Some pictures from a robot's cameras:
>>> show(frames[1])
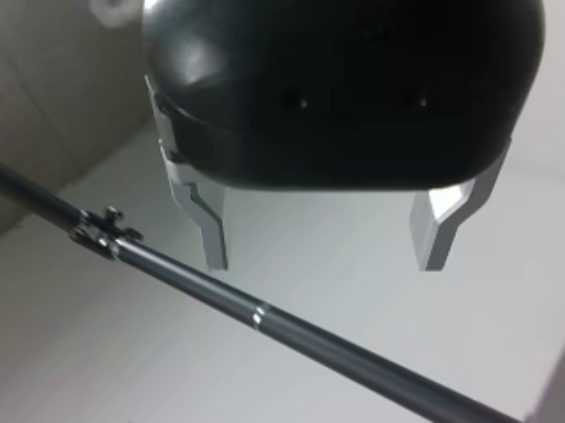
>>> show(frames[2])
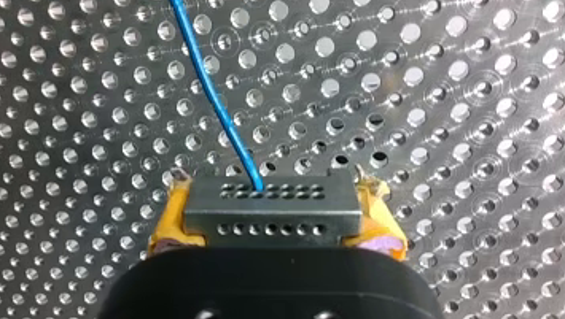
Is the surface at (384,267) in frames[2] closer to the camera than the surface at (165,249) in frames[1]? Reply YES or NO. YES
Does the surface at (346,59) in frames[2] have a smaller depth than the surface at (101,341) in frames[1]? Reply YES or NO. YES
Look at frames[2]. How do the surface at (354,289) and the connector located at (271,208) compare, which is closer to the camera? the surface at (354,289)
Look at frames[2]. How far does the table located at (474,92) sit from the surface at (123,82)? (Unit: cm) 18 cm
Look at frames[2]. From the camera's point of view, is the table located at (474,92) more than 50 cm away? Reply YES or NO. NO
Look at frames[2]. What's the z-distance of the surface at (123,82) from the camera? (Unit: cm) 27 cm
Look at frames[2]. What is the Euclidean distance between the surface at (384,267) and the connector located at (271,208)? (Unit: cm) 3 cm
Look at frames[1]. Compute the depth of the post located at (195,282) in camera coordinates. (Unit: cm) 60 cm
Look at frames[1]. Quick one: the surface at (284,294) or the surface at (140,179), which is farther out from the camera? the surface at (140,179)
